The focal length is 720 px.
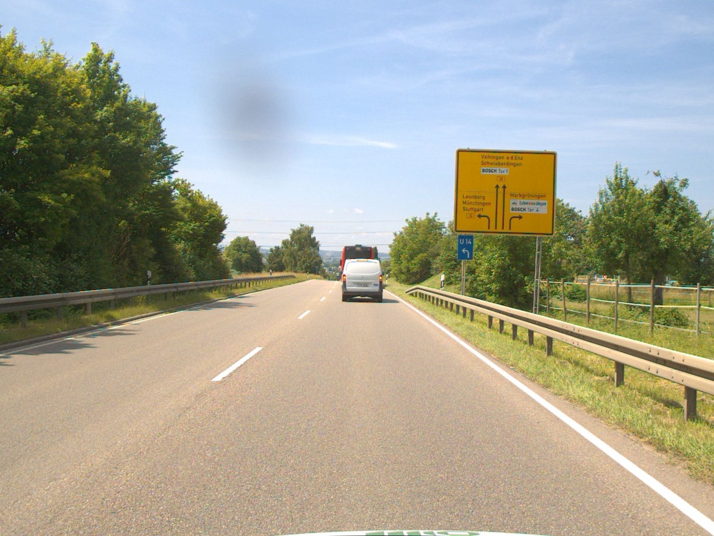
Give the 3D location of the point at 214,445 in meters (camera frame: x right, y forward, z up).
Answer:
(-1.22, 6.26, -1.45)

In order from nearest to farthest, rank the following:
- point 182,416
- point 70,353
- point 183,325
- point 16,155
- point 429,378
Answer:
point 182,416
point 429,378
point 70,353
point 183,325
point 16,155

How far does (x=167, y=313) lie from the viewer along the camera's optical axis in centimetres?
2332

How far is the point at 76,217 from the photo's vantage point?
23093 mm

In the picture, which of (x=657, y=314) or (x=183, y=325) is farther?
(x=657, y=314)

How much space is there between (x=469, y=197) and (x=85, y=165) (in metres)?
13.6

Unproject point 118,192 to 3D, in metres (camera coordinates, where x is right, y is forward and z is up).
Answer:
(-8.81, 27.00, 2.65)

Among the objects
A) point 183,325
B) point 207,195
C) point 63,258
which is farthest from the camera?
point 207,195

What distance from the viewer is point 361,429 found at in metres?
6.95

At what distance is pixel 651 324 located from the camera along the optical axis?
23.9m

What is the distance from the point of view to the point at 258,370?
35.1ft

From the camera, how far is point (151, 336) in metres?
16.0

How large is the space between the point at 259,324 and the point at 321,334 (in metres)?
3.21

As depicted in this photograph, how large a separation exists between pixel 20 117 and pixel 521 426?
20.4 m

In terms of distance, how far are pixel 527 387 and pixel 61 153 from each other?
19.1 m

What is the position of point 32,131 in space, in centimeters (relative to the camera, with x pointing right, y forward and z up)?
(-1000, 2262, 401)

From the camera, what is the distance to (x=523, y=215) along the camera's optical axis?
26.6 metres

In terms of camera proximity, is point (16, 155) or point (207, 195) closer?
point (16, 155)

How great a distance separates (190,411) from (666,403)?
521 cm

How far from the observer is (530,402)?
27.1 feet

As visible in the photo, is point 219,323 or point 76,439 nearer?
point 76,439

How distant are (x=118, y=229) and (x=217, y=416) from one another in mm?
26591

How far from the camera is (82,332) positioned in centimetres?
1638
